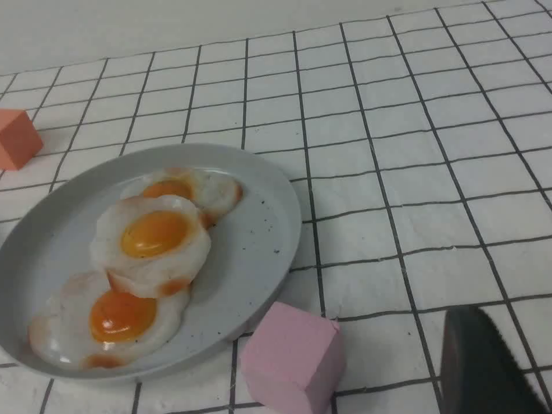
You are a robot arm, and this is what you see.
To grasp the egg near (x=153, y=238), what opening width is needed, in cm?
approx. 7.4 cm
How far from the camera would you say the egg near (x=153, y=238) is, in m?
approx. 0.313 m
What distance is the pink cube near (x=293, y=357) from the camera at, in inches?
approx. 8.9 in
